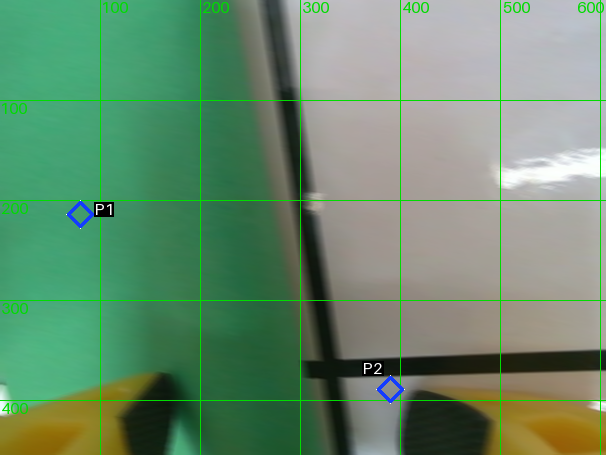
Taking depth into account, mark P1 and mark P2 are 7.0 cm apart.
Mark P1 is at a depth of 8.5 cm.
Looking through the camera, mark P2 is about 8.0 cm away.
